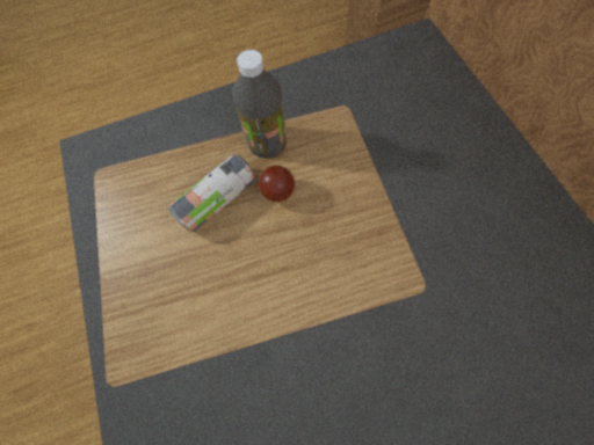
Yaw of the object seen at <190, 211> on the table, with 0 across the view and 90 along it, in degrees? 44
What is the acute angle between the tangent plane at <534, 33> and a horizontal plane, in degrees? 90
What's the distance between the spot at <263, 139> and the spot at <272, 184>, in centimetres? 7.9
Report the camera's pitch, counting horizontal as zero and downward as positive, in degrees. 70
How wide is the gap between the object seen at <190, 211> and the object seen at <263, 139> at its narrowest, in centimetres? 3.1
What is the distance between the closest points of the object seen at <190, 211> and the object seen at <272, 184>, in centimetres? 0.9
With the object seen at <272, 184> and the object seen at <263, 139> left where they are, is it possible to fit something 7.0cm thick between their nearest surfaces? No
